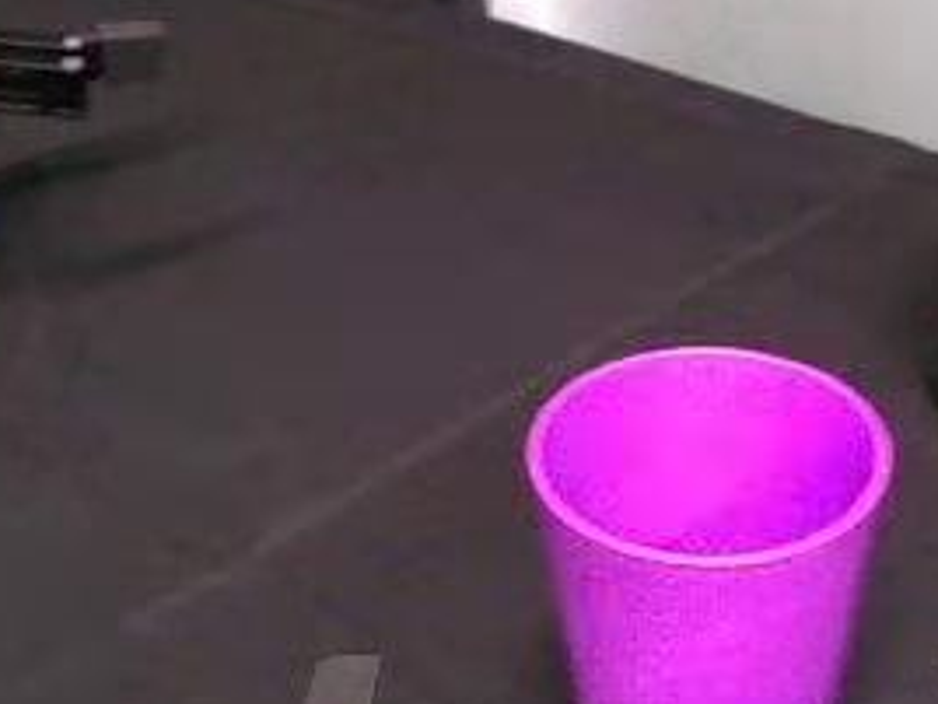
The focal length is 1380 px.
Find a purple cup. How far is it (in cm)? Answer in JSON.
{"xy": [712, 478], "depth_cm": 28.3}
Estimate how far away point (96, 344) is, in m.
0.439
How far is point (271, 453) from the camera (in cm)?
38.5
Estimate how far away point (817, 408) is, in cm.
26.2
